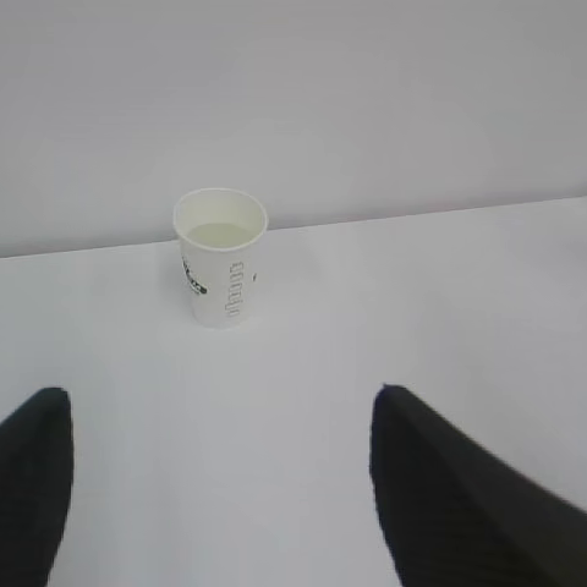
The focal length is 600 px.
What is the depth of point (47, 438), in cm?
10.3
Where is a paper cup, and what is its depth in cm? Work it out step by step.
Location: (219, 223)
Edge pixels: (220, 188), (220, 327)
Size in pixels = 327 - 188 = 139 px
True size ≈ 13.2 cm
Depth = focal length × true size / size in pixels = 600 × 13.2 / 139 = 57.0 cm
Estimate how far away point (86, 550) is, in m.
0.435
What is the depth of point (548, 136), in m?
0.682
